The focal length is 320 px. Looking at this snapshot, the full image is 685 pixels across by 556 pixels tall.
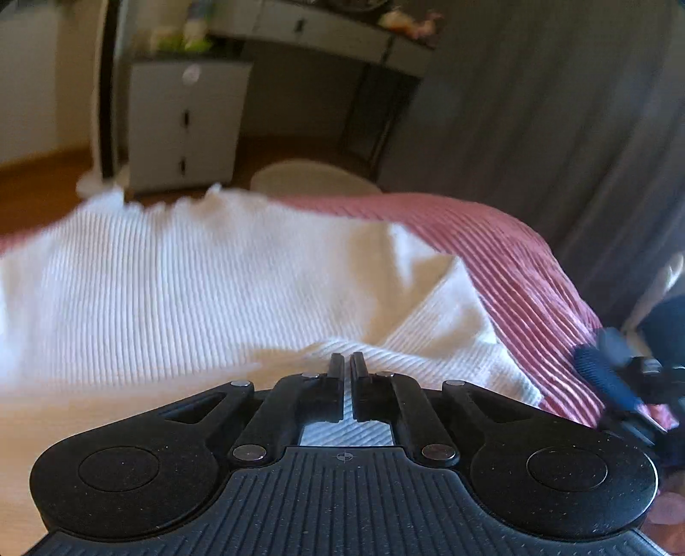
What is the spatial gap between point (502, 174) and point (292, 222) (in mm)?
993

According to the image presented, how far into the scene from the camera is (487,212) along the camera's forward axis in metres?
0.384

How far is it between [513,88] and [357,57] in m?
0.576

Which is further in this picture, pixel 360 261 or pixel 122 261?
pixel 360 261

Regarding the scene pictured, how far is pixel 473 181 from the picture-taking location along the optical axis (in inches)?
42.68

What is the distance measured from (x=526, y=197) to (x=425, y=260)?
901mm

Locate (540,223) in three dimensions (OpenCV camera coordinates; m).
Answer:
(0.645, -0.196, 0.898)

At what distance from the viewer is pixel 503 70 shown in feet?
2.768

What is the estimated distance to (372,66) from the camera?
1.352 m

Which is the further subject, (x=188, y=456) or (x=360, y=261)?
(x=360, y=261)

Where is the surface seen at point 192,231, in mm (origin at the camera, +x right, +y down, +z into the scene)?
(-109, -38, 213)

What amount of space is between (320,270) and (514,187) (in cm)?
99.0

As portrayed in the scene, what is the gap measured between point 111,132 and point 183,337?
1.202 metres

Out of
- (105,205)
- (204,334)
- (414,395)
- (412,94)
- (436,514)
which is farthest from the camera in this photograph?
(412,94)

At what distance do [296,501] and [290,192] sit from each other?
126.0cm

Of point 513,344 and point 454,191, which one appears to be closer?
point 513,344

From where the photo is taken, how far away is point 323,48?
0.899m

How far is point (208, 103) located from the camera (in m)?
0.861

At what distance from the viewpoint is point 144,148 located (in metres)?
0.851

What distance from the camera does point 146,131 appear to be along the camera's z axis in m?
0.810

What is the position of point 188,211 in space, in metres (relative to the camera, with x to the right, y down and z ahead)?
(-0.121, -0.056, 0.225)

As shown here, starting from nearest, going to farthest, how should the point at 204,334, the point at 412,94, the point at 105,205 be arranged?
the point at 204,334 < the point at 105,205 < the point at 412,94

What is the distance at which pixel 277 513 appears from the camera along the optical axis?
0.145ft
